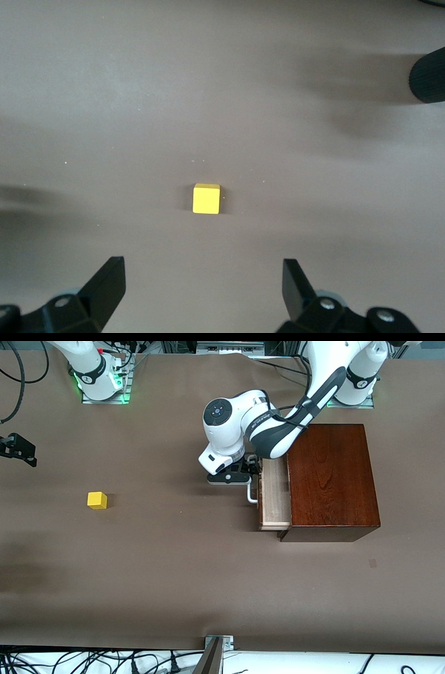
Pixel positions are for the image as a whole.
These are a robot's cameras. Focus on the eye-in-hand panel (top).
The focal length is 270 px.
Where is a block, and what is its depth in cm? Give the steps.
Location: (207, 199)
Opposite edges: (206, 213), (207, 184)
Size in pixels = sqrt((207 - 206)^2 + (213 - 184)^2) = 29 px
True size ≈ 5.8 cm
Distance = focal length * true size / size in pixels = 270 * 5.8 / 29 = 54.0 cm
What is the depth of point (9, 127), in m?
0.56
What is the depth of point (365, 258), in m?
0.58
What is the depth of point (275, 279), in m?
0.58
